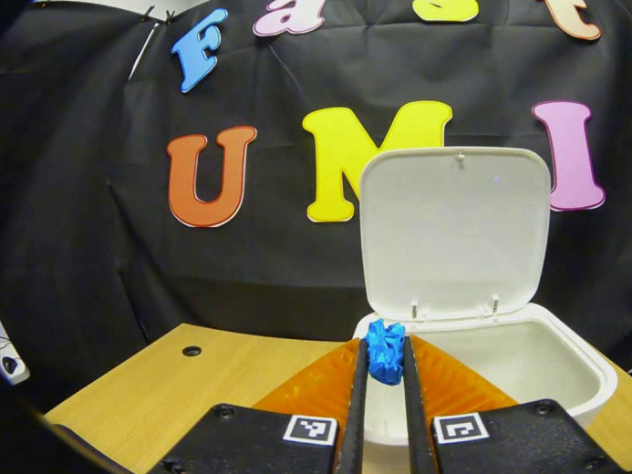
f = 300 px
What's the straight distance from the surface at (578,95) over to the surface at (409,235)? 65.2 cm.
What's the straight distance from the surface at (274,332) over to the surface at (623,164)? 99.8 cm.
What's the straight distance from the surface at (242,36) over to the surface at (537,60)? 81.1 cm.
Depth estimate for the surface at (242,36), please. 64.1 cm.
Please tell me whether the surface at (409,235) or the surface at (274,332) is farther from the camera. The surface at (274,332).
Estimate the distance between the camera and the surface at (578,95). 39.5 cm.
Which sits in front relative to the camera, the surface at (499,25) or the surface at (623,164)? The surface at (623,164).
